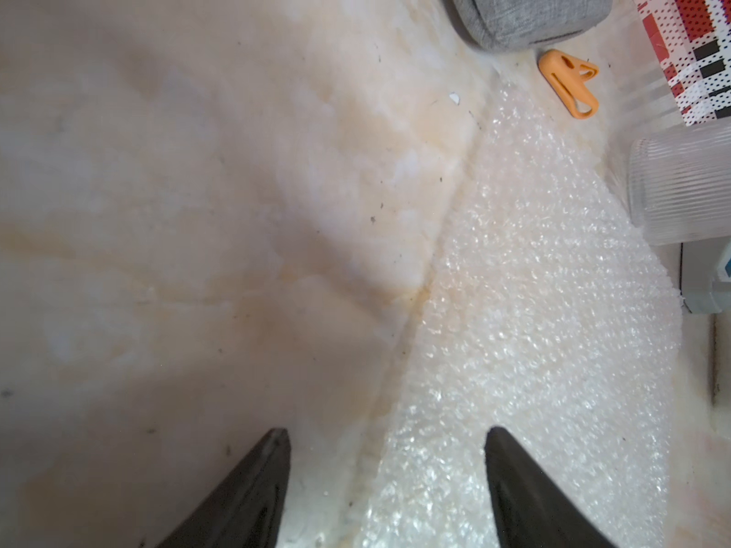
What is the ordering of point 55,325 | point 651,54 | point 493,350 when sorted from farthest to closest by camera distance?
point 651,54
point 493,350
point 55,325

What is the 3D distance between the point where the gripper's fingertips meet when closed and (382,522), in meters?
0.041

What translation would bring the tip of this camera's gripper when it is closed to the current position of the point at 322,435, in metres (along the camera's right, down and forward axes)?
(-0.020, 0.002, 0.011)

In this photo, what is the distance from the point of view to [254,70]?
105 millimetres

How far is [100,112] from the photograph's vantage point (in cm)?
8.4

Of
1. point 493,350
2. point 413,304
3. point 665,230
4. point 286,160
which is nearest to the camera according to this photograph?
point 286,160

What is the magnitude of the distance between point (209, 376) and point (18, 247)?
0.050 m

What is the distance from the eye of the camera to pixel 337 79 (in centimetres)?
12.1

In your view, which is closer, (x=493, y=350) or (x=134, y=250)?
(x=134, y=250)

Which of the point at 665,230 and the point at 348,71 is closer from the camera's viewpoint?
the point at 348,71

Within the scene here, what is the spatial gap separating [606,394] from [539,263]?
0.115m

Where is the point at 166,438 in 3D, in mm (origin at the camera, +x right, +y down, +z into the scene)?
(-52, 41, 85)

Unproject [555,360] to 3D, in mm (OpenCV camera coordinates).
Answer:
(116, 49, 180)

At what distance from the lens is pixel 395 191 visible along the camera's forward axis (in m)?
0.131

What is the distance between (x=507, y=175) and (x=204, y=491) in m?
0.187

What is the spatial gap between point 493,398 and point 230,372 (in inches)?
4.79

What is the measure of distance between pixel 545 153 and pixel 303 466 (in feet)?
0.708

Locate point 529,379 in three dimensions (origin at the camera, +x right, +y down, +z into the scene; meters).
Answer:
(0.091, 0.054, 0.165)

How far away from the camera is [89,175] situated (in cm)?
8.2

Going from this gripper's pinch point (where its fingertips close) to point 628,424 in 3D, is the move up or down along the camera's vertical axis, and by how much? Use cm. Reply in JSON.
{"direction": "down", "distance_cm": 5.9}

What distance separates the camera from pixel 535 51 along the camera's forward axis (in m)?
0.204

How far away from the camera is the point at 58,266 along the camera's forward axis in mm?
78

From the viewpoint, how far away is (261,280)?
101 millimetres

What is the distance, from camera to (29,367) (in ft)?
0.242

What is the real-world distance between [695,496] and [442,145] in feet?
1.437

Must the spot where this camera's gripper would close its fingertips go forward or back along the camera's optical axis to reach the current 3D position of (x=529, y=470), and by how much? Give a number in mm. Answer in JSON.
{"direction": "back", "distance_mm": 23}

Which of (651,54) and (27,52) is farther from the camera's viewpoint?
(651,54)
